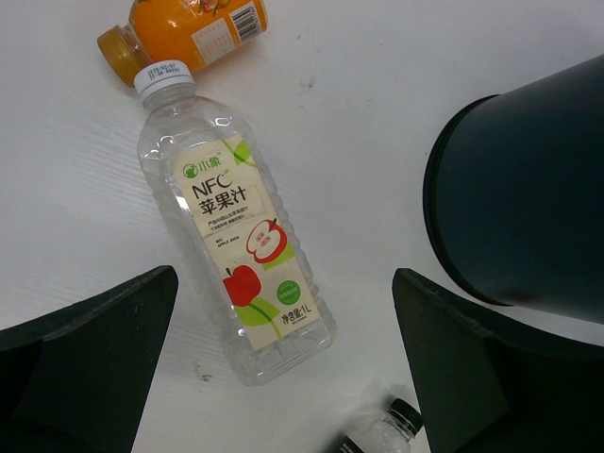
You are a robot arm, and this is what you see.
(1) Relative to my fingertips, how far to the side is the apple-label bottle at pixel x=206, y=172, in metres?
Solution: left 0.053 m
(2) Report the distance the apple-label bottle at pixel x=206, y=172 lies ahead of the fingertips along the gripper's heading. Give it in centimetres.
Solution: roughly 9.5 cm
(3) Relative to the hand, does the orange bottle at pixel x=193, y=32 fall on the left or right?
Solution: left
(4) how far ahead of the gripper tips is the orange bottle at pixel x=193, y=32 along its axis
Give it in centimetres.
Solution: roughly 18.2 cm
